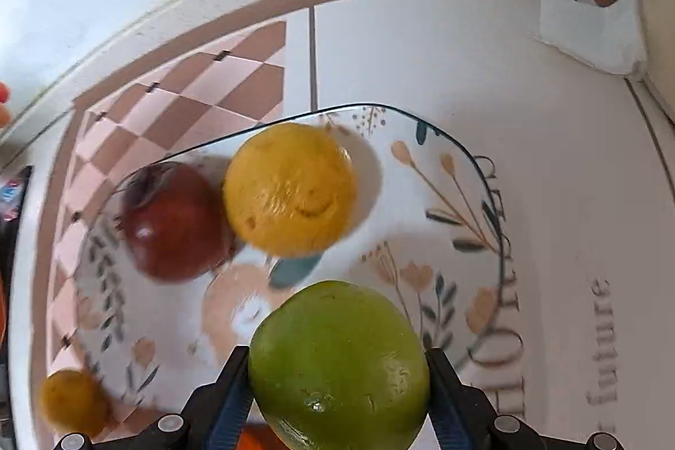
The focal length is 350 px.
i need to know: does the green fruit seen at (338, 369) go farther from the camera or closer to the camera when it's moved to the floral plate seen at (424, 238)?
Farther.
Is the floral plate seen at (424, 238) positioned on the right or on the left of the dark red apple seen at (179, 235), as seen in the image?
Right.
Is the width of the yellow fruit seen at (290, 180) larger than 1.3 in?
Yes.
To put the yellow fruit seen at (290, 180) where the floral plate seen at (424, 238) is, should it go right or left in the photo?
Right.
Moving the green fruit seen at (338, 369) toward the dark red apple seen at (179, 235): is that a move to the left or to the right in this view?
Left.
